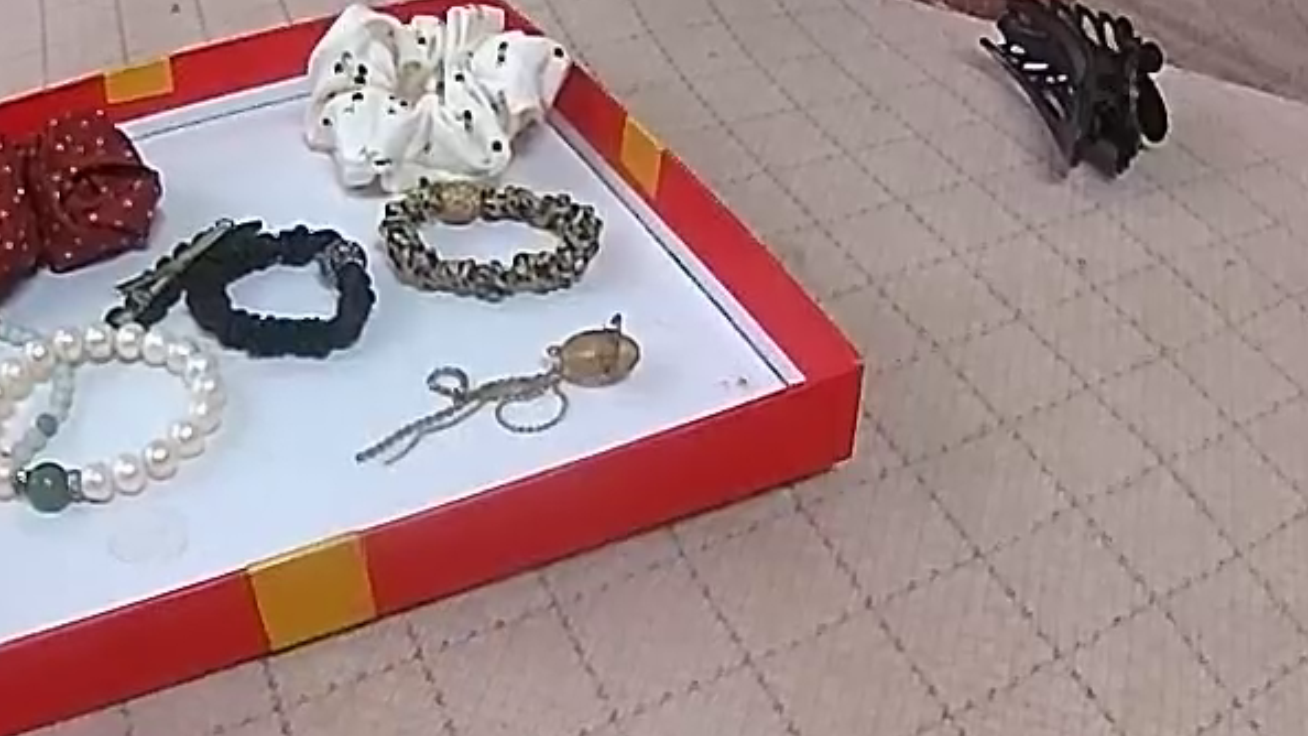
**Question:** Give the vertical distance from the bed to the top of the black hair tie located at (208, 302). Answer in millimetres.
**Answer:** 18 millimeters

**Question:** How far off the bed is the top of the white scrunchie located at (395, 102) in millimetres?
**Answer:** 48 millimeters

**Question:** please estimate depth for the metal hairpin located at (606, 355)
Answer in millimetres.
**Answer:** 354 millimeters

